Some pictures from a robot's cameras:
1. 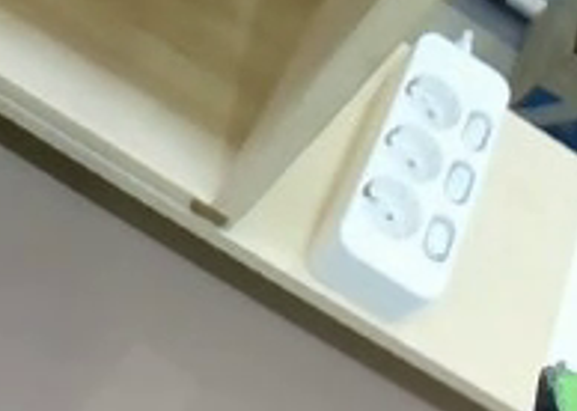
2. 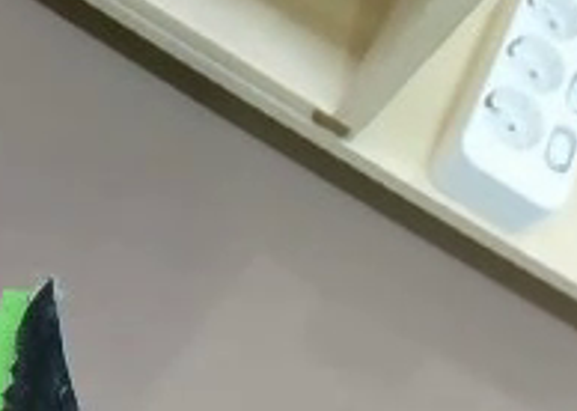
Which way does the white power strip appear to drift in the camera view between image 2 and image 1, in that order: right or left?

left

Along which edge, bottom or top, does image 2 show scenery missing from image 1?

bottom

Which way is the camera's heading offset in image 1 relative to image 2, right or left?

right

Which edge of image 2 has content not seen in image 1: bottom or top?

bottom

